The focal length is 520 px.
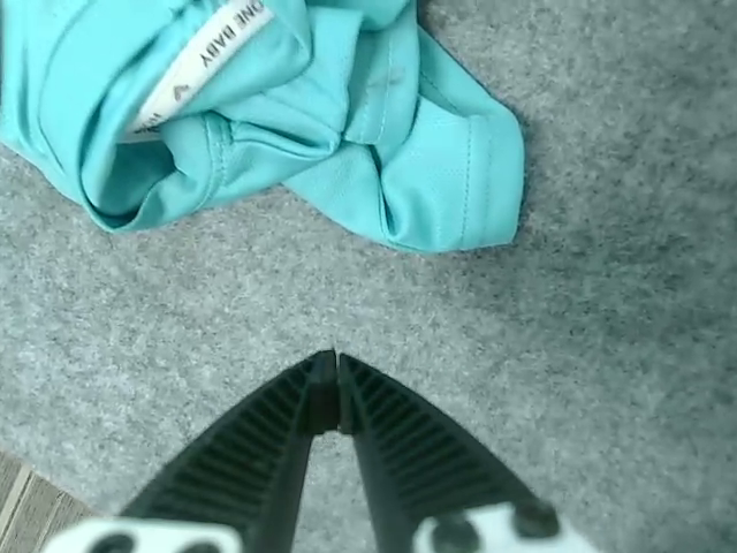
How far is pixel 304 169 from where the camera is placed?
17.9 centimetres

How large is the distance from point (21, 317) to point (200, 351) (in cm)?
8.1

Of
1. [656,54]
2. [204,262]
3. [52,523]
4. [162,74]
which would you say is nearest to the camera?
[162,74]

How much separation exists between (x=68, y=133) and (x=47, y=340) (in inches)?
4.20

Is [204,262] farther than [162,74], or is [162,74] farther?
[204,262]

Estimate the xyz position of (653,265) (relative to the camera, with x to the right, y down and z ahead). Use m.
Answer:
(0.100, -0.004, 0.181)

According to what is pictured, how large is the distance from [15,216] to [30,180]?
0.02 metres

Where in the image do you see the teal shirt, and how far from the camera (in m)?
[287,105], 0.160 m

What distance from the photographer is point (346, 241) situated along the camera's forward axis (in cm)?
19.7

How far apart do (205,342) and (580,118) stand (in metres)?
0.16

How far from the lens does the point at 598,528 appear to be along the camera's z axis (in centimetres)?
19.5

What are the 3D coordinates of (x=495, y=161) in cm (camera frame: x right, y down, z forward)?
(4.1, -3.6, 16.5)

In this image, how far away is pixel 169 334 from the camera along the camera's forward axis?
8.39 inches

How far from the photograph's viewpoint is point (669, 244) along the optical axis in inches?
7.08

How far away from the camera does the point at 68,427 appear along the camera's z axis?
0.740 feet

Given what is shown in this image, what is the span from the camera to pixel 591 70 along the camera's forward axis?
17.6 cm

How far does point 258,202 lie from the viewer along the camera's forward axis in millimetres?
200

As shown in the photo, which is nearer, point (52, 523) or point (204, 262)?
point (204, 262)
